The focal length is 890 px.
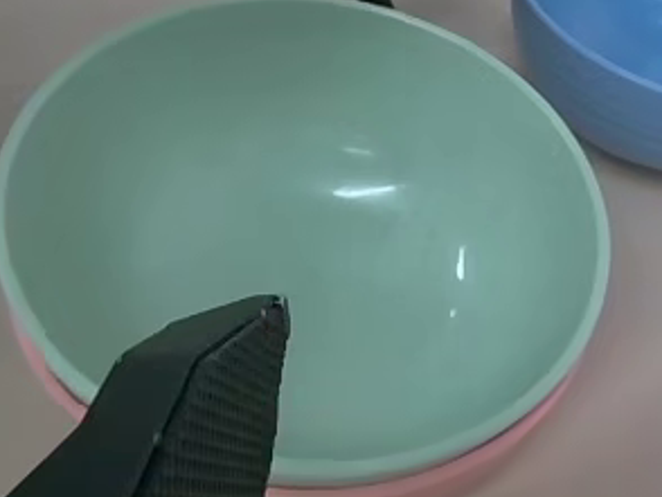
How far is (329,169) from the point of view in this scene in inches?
10.83

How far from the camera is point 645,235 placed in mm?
299

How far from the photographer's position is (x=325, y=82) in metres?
0.265

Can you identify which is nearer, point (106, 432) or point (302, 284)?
point (106, 432)

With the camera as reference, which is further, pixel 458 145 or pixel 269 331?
pixel 458 145

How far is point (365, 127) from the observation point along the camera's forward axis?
27.1 cm

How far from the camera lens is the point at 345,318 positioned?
263 millimetres

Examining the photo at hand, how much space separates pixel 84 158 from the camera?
0.235 m

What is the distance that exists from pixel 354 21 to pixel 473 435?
129mm

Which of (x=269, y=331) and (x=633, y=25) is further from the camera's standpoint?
(x=633, y=25)

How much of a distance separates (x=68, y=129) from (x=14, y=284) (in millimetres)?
54

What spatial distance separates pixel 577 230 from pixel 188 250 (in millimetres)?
108

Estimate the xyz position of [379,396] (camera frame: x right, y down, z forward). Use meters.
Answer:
(0.014, 0.041, 0.247)

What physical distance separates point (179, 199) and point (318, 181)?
0.140 ft

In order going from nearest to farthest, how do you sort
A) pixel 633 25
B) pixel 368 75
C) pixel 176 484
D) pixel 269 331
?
pixel 176 484, pixel 269 331, pixel 368 75, pixel 633 25

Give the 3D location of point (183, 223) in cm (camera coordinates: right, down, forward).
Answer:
(-4.0, -0.7, 25.8)

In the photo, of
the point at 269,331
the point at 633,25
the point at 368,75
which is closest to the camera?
the point at 269,331

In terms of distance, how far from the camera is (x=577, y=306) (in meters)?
0.206

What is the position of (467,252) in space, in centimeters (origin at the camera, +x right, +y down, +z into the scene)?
(4.2, 0.1, 26.9)

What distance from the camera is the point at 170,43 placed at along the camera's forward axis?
24.3cm

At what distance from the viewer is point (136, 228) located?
0.816 ft

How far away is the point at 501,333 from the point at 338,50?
94mm
